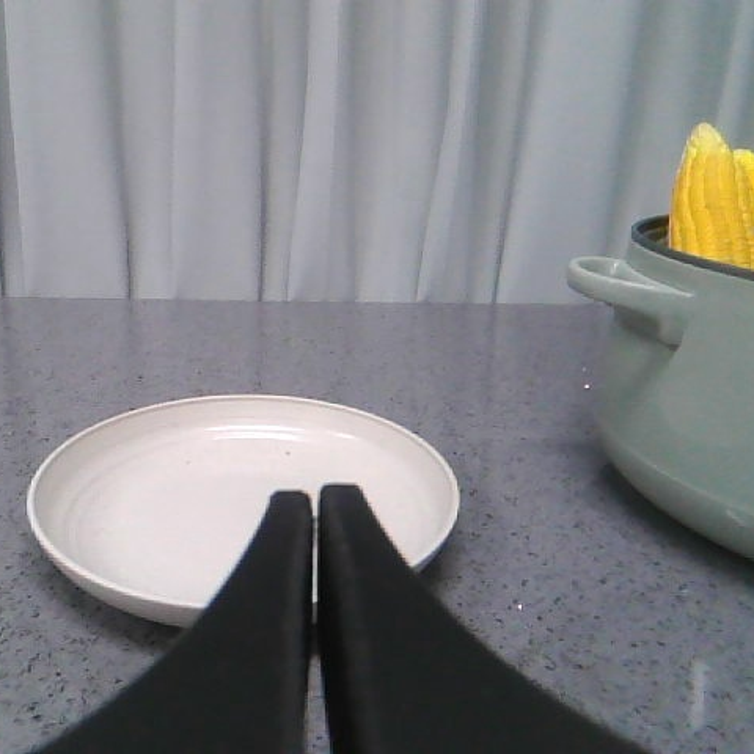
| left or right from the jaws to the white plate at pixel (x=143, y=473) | left |
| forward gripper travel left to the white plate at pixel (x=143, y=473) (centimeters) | 25.1 |
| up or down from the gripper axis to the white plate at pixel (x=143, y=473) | down |
